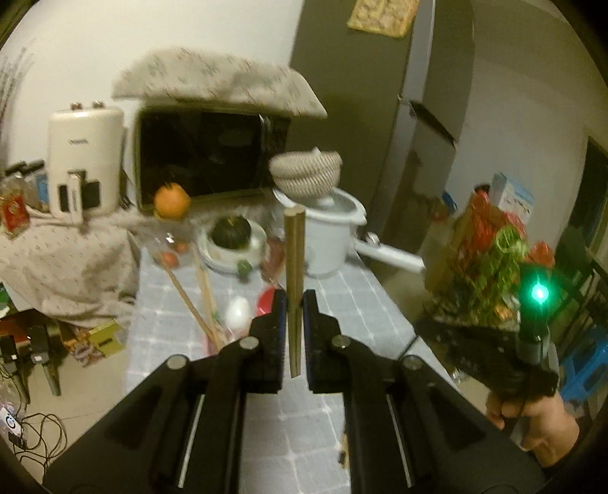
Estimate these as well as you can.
The spot at (387, 138) is at a depth of 62.2cm.
From where the picture was taken, the spot at (131, 176) is about 47.6cm away.
Measured from the camera, the spot at (336, 56) is 65.2cm away.
The depth of the spot at (246, 348) is 7.6cm.
